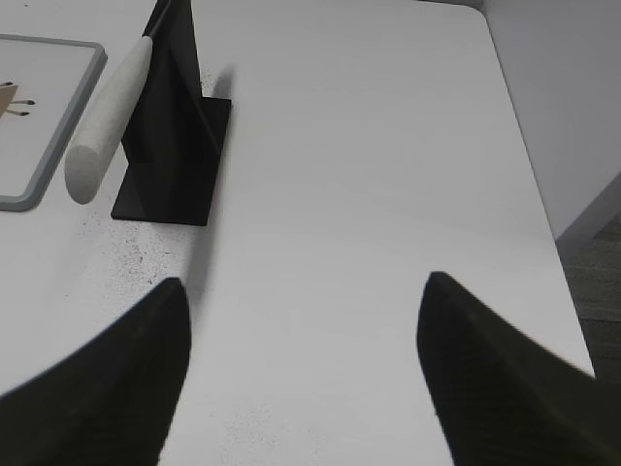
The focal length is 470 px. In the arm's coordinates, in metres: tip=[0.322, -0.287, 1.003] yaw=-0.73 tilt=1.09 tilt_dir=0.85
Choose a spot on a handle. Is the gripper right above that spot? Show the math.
Handle: pixel (98, 136)
Where the gripper would land: below the image
Offset right in the image ~ -0.109 m
Offset up in the image ~ 0.136 m
Image right, in the arm's axes = (cos(yaw), sin(yaw)) = (cos(-0.73), sin(-0.73)) = (0.745, -0.667)
Image up, in the arm's axes = (-sin(yaw), cos(yaw)) = (0.667, 0.745)
Move = offset right * image right + offset up * image up = -0.109 * (0.745, -0.667) + 0.136 * (0.667, 0.745) = (0.010, 0.174) m
Goal = tip + move = (0.322, -0.287) + (0.010, 0.174) = (0.332, -0.113) m
Distance to move = sqrt(0.010**2 + 0.174**2) = 0.174 m
Lined up (within 0.02 m)? 0.174 >= 0.02, so no
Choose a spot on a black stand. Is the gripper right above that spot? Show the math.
Black stand: pixel (176, 133)
Where the gripper would land: below the image
Offset right in the image ~ -0.106 m
Offset up in the image ~ 0.241 m
Image right, in the arm's axes = (cos(yaw), sin(yaw)) = (cos(-0.73), sin(-0.73)) = (0.745, -0.667)
Image up, in the arm's axes = (-sin(yaw), cos(yaw)) = (0.667, 0.745)
Move = offset right * image right + offset up * image up = -0.106 * (0.745, -0.667) + 0.241 * (0.667, 0.745) = (0.082, 0.250) m
Goal = tip + move = (0.322, -0.287) + (0.082, 0.250) = (0.404, -0.037) m
Distance to move = sqrt(0.082**2 + 0.250**2) = 0.263 m
Lined up (within 0.02 m)? 0.263 >= 0.02, so no
